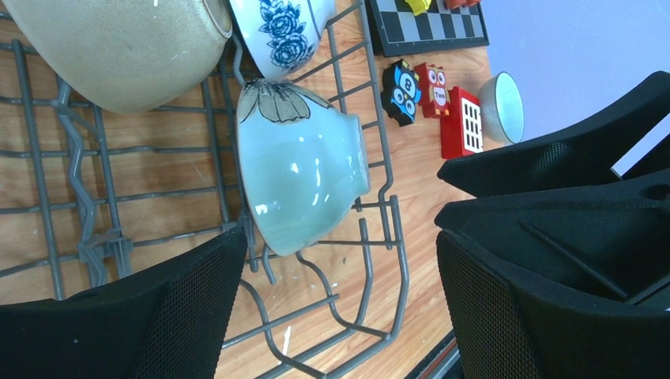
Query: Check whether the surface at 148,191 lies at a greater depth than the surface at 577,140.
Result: Yes.
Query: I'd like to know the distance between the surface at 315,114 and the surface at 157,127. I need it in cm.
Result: 11.3 centimetres.
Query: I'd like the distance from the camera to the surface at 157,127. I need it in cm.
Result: 22.7 centimetres.
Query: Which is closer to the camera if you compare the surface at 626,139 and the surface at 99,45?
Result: The surface at 99,45.
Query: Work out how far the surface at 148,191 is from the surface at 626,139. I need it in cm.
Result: 27.5 centimetres.
